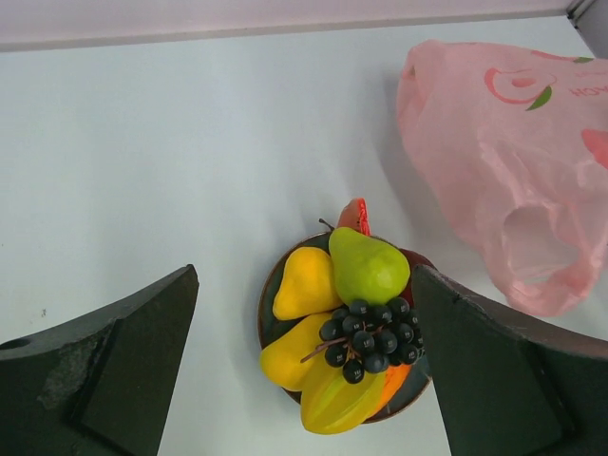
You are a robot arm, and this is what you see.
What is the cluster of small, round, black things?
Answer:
It looks like a bunch of dark grapes.
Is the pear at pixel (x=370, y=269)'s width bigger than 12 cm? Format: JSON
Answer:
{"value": false}
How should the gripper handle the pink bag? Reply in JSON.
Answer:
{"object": "pink bag", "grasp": "pinch a fold of the material", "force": "light", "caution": "it is thin and may tear or snag"}
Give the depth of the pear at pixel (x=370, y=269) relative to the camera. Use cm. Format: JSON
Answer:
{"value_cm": 33.8}
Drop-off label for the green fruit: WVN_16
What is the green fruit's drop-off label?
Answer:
WVN_16
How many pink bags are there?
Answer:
Just one.
